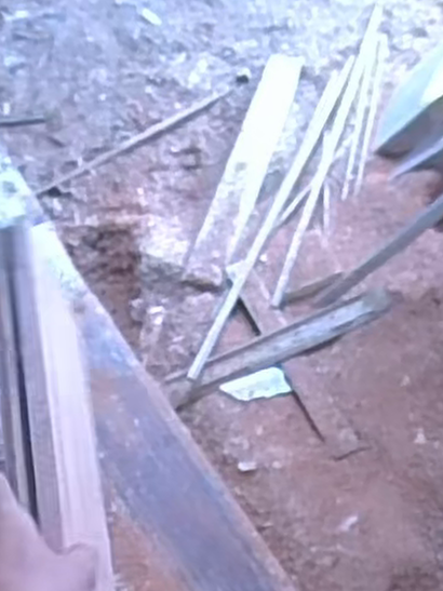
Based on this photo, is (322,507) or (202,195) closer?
(322,507)

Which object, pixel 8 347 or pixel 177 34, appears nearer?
pixel 8 347

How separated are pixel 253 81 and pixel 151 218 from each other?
445mm

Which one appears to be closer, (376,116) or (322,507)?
(322,507)

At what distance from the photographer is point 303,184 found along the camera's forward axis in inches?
64.80

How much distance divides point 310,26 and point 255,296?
2.748 feet

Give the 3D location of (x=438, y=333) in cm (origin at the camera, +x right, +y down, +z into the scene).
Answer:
(31.1, 5.5, 123.9)

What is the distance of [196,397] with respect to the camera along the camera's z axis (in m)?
1.33

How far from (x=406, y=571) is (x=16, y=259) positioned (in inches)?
29.96

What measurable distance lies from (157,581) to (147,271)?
2.826 feet

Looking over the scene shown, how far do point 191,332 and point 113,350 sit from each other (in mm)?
560

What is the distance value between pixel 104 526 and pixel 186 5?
157.3cm

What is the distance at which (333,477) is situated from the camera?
1216 mm

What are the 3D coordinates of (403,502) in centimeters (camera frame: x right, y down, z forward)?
(25.2, 28.7, 118.1)

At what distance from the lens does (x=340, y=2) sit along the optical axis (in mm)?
2047

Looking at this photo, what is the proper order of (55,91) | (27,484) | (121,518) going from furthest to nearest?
(55,91), (121,518), (27,484)

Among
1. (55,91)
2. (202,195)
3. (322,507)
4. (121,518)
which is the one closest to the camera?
(121,518)

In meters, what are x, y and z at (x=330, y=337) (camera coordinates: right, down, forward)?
(0.169, 0.066, 1.341)

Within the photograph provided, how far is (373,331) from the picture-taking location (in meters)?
1.33

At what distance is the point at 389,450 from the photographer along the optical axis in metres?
1.22

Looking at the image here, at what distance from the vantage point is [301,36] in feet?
6.47

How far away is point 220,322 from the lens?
1.41 meters

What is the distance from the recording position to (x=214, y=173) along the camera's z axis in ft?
5.63
